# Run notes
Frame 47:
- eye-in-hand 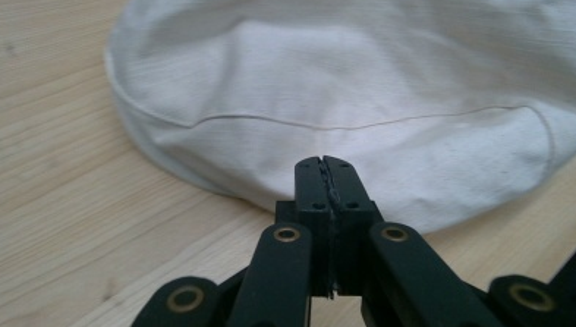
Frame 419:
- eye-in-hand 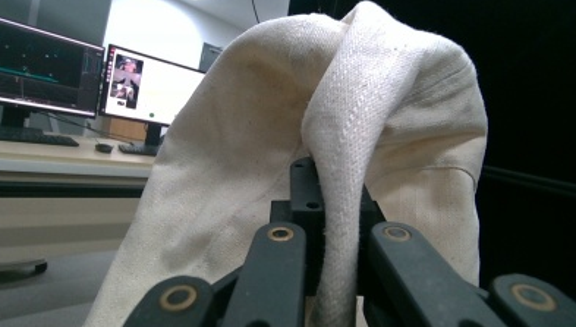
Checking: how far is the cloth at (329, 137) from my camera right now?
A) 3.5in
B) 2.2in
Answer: A
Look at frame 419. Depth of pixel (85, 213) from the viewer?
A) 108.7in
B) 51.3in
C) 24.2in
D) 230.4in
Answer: B
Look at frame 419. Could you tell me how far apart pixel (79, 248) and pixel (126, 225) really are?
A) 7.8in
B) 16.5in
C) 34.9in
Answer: A
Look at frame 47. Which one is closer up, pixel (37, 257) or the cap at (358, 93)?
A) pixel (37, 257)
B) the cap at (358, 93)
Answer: A
